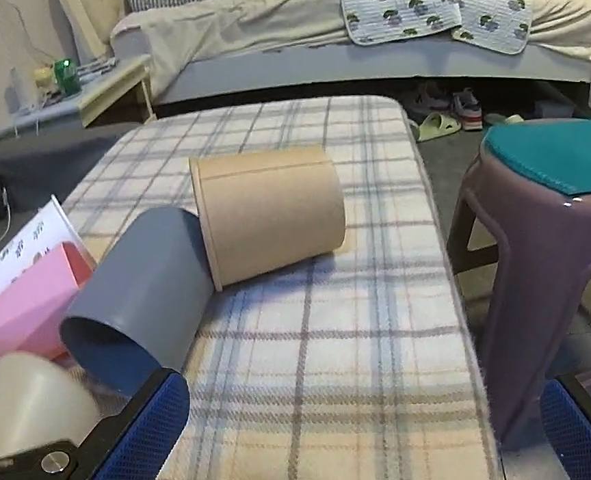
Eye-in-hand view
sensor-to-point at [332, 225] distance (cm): 26
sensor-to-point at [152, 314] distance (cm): 20
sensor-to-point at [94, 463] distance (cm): 7
